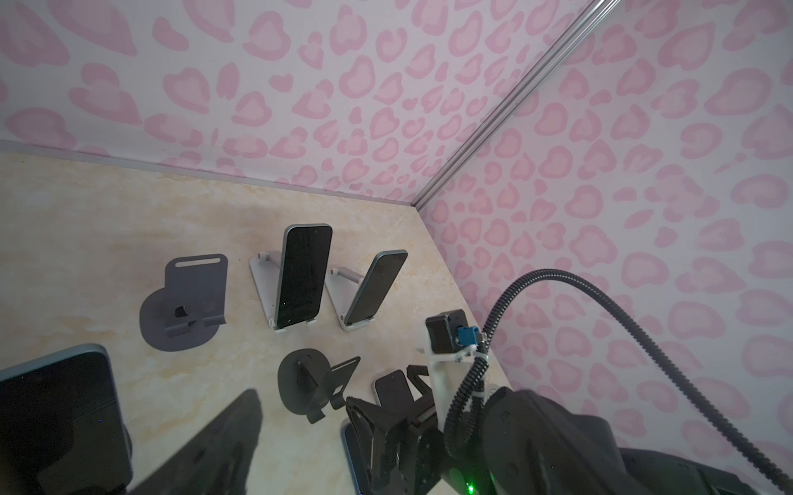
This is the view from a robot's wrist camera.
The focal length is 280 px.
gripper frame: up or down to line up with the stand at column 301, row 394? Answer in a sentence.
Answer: To aim directly at the stand at column 301, row 394, the end effector must shift, in its own frame, down.
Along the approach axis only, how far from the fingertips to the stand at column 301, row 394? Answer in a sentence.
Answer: To be level with the stand at column 301, row 394, the gripper must still advance 195 millimetres.
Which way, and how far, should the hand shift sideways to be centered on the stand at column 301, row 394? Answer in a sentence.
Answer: The lateral shift required before the jaws line up with the stand at column 301, row 394 is 119 millimetres left.
